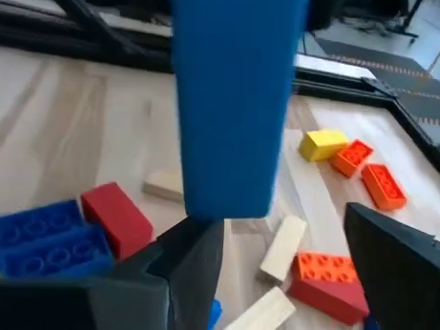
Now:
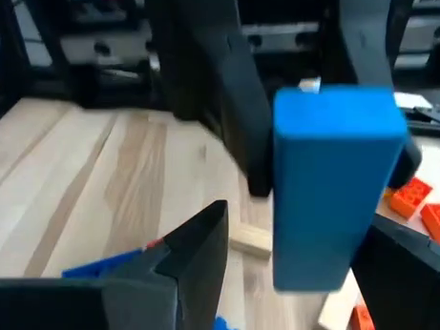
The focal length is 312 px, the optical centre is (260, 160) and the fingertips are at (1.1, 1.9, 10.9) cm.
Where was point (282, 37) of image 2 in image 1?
out of view
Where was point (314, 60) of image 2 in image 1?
out of view
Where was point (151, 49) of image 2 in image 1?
out of view
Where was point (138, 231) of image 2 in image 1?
[73, 183]
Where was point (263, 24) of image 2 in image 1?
out of view
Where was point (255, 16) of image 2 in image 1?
out of view
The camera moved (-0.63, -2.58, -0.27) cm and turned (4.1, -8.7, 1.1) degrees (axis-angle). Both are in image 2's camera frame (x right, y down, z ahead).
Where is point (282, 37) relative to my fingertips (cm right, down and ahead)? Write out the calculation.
In image 1: out of view, so can't triangulate
Estimated depth ~ 12.9 cm
Right of the camera = (x - centre x) * depth / focal length = (282 - 260) * 12.9 / 312 = 0.9 cm
Down from the camera = (y - centre y) * depth / focal length = (37 - 160) * 12.9 / 312 = -5.1 cm
Offset = (right, down, depth) - fingertips = (0.9, -5.1, 12.9) - (1.1, 1.9, 10.9) = (-0.2, -7.0, 2.0) cm
Between the fingers? no
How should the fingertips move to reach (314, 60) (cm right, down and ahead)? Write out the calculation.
In image 1: out of view, so can't triangulate
Estimated depth ~ 13.9 cm
Right of the camera = (x - centre x) * depth / focal length = (314 - 260) * 13.9 / 312 = 2.4 cm
Down from the camera = (y - centre y) * depth / focal length = (60 - 160) * 13.9 / 312 = -4.5 cm
Offset = (right, down, depth) - fingertips = (2.4, -4.5, 13.9) - (1.1, 1.9, 10.9) = (1.3, -6.4, 3.0) cm
Between the fingers? no
